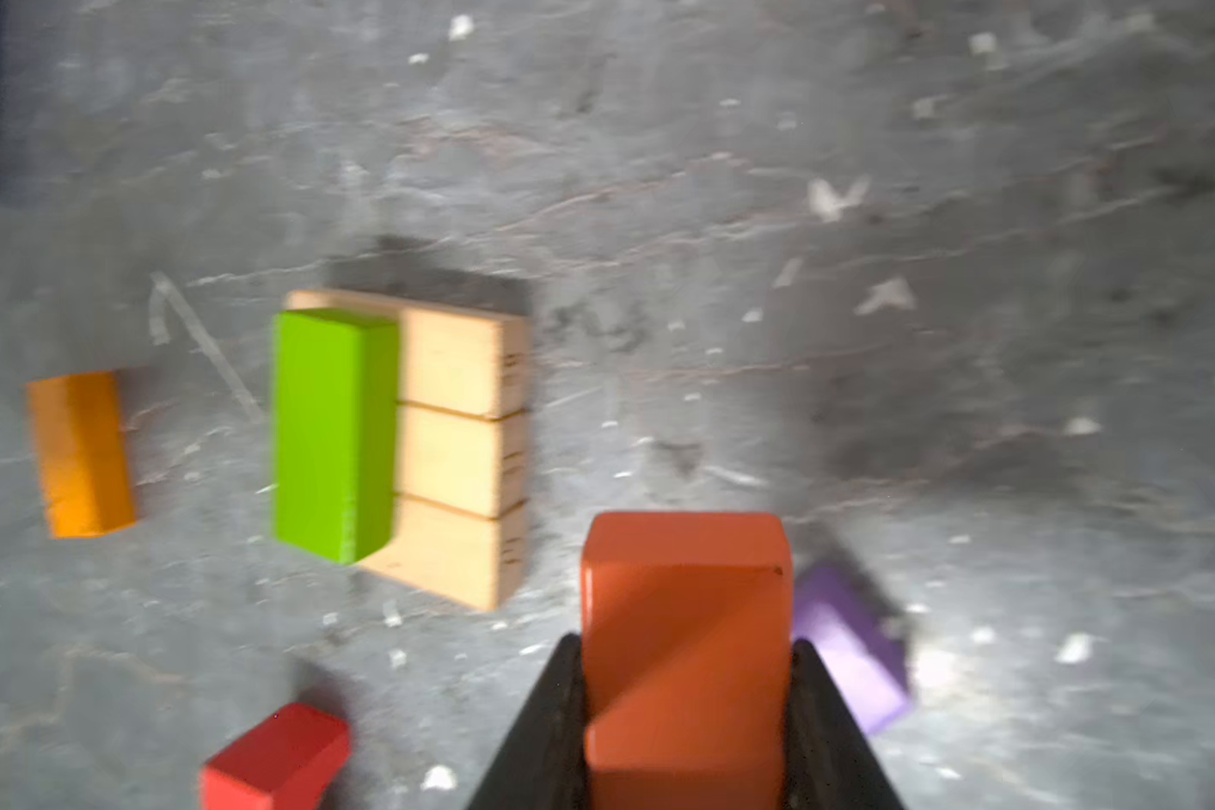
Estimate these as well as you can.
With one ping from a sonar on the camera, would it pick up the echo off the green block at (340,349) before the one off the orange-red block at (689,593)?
no
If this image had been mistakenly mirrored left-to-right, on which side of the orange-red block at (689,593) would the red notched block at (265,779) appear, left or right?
right
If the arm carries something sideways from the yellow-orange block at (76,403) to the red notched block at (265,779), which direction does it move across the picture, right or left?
right
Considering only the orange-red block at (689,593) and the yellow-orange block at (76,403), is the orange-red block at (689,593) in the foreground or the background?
the foreground
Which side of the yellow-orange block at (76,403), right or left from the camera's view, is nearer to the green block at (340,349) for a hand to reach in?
right
